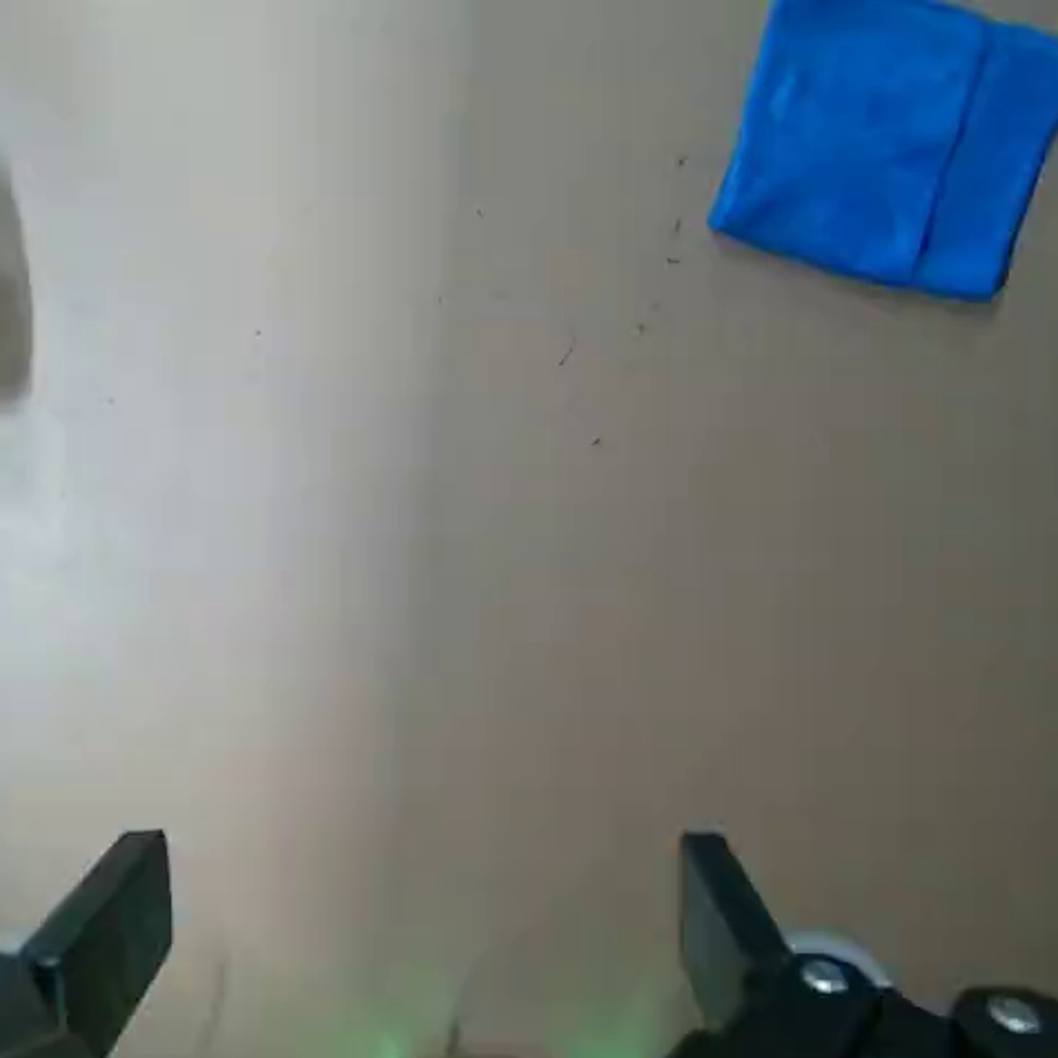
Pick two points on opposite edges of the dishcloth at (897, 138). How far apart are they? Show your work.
Actual span ≈ 17.4 cm
Endpoints: (748, 95), (1039, 180)
Apparent span = sqrt((1039 - 748)^2 + (180 - 95)^2) = 303 px
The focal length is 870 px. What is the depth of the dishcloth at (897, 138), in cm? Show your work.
Distance from the camera = focal length * actual span / apparent span = 870 * 17.4 / 303 = 50.0 cm
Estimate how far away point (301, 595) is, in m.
0.582
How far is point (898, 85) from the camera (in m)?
0.475
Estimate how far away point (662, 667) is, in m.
0.580
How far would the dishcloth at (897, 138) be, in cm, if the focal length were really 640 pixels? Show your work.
Distance from the camera = focal length * actual span / apparent span = 640 * 17.4 / 303 = 36.8 cm
